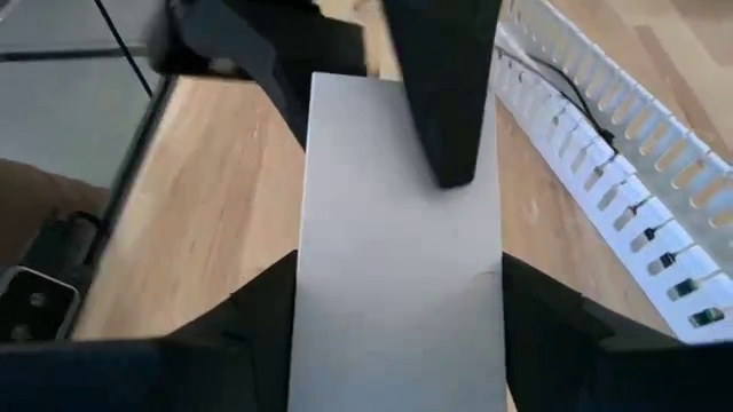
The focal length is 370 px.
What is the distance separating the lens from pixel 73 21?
1.922 meters

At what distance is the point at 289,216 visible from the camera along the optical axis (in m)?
0.249

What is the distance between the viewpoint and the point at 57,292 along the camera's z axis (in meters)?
0.210

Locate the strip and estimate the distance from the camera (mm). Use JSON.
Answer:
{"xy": [394, 239], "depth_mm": 88}

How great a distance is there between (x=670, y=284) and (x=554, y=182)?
8.7 centimetres

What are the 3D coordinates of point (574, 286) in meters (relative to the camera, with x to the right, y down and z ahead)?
(0.117, 0.045, 0.208)

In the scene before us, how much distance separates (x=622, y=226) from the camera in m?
0.202

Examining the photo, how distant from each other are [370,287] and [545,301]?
0.120ft

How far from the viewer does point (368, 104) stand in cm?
9.6

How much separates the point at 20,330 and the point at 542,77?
1.075 ft

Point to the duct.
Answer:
[641, 172]

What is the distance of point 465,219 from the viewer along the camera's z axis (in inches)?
3.57

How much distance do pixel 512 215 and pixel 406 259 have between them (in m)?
0.169

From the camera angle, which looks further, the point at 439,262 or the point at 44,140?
the point at 44,140

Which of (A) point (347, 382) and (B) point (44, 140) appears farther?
(B) point (44, 140)

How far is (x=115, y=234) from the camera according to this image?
25.5 centimetres

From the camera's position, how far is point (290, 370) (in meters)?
0.080

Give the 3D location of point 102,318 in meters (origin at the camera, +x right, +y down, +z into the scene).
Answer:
(-0.161, 0.068, 0.224)
